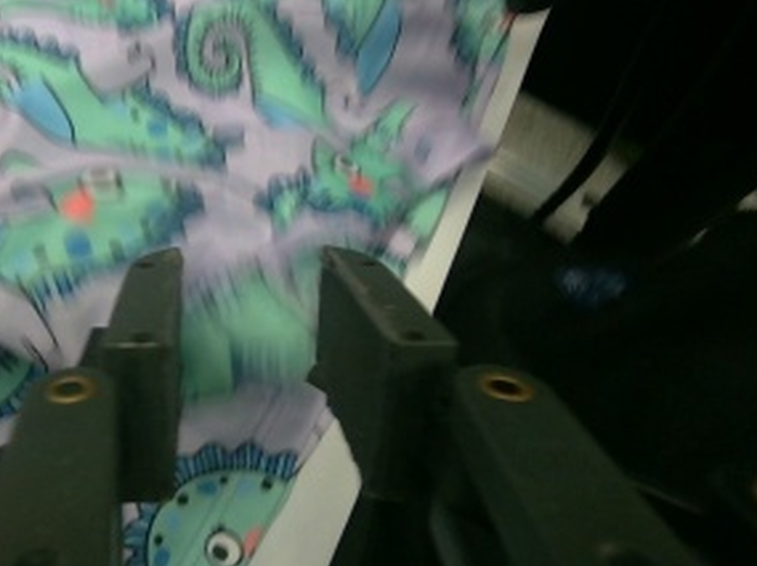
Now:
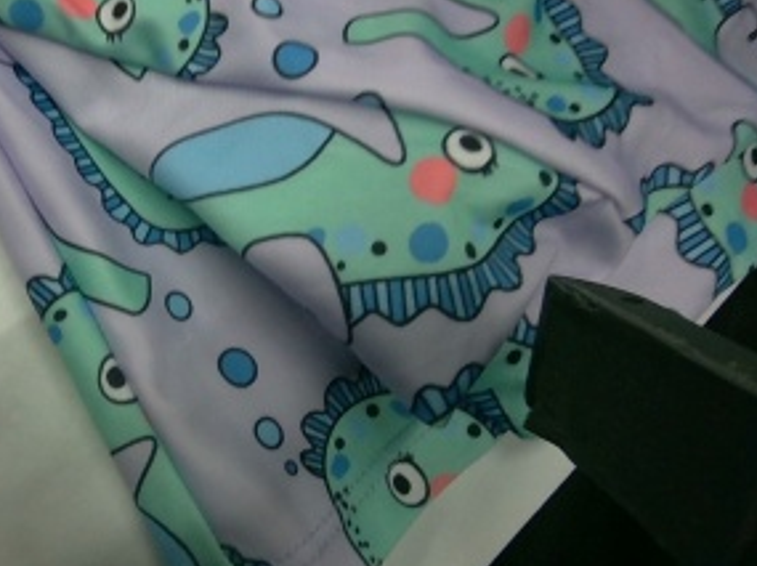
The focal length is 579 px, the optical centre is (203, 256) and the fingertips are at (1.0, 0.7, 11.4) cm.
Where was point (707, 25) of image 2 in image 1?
[315, 106]
